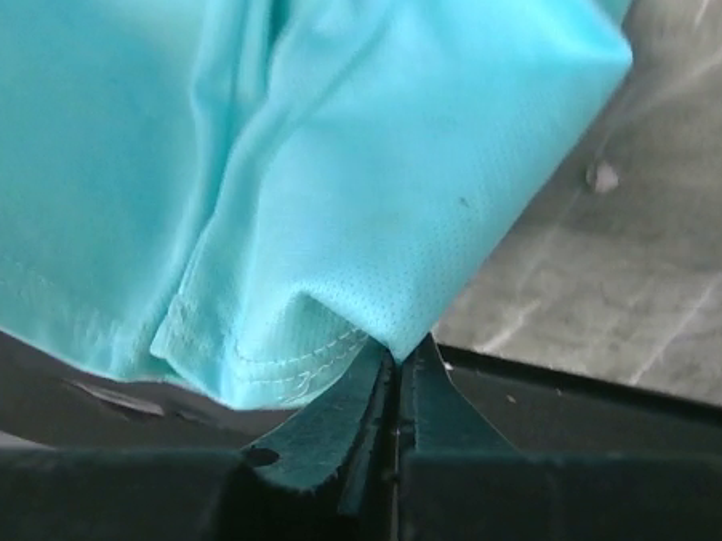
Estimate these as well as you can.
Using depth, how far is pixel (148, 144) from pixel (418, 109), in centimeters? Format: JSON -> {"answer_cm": 8.7}
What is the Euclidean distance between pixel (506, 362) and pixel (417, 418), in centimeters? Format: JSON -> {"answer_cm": 14.6}
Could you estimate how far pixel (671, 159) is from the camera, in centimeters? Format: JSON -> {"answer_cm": 17.5}
